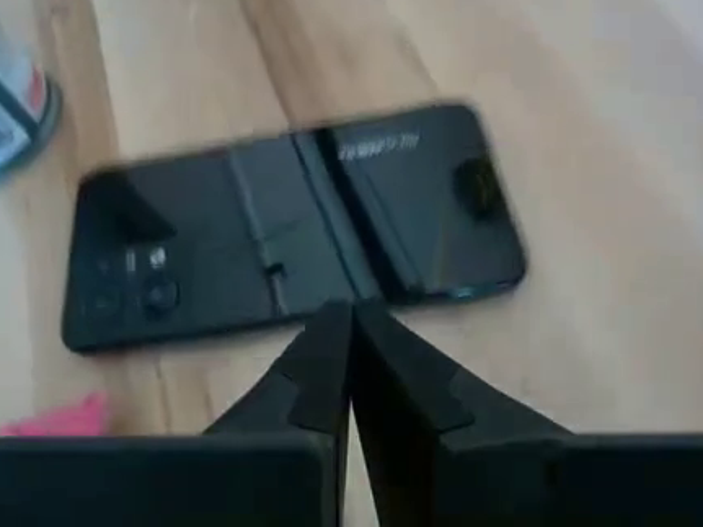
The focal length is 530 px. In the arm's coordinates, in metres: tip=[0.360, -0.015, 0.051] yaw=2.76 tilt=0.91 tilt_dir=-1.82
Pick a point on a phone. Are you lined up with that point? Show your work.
Phone: at (292, 221)
Spot straight below the gripper: (370, 396)
Error right in the picture ≈ -0.022 m
Error up in the picture ≈ 0.057 m
Picture right, in the arm's axes = (cos(yaw), sin(yaw)) = (cos(2.76), sin(2.76)) = (-0.928, 0.372)
Picture up, in the arm's axes = (-sin(yaw), cos(yaw)) = (-0.372, -0.928)
Move = error right × picture right + error up × picture up = -0.022 × (-0.928, 0.372) + 0.057 × (-0.372, -0.928) = (-0.001, -0.061) m
New position = tip + move = (0.360, -0.015) + (-0.001, -0.061) = (0.359, -0.076) m
Distance to move = √((-0.001)² + (-0.061)²) = 0.061 m
Lined up (within 0.02 m)? 0.061 ≥ 0.02, so no
